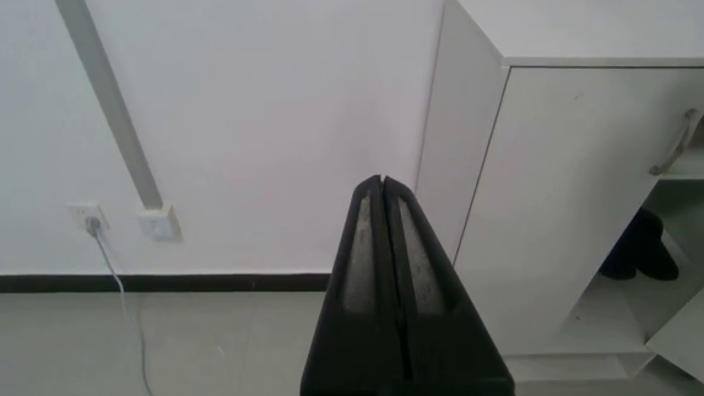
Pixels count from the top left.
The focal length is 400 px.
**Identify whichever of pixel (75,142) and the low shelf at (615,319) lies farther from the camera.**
Between pixel (75,142) and the low shelf at (615,319), the greater distance from the camera belongs to the low shelf at (615,319).

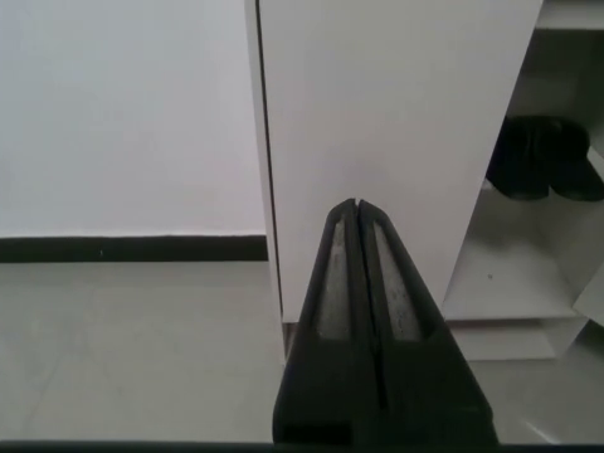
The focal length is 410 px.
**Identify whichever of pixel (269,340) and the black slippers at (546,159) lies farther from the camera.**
Between pixel (269,340) and the black slippers at (546,159), the greater distance from the camera belongs to pixel (269,340).

